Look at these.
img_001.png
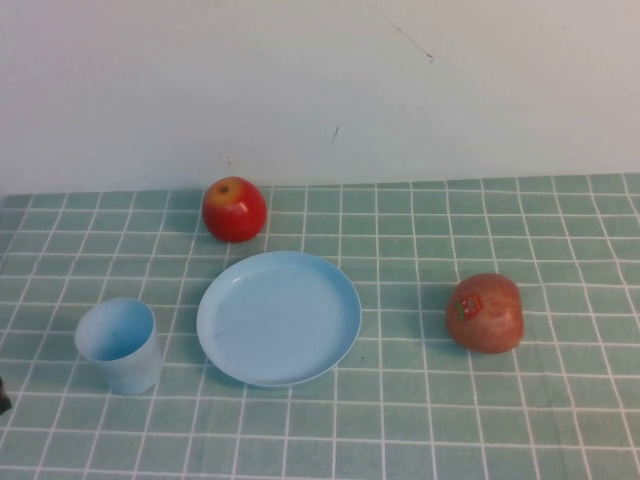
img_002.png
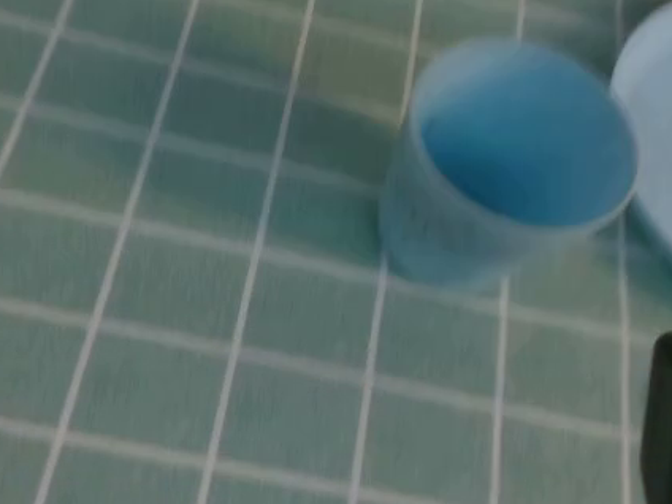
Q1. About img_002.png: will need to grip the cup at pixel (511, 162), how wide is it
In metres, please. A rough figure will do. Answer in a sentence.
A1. I'd estimate 0.09 m.

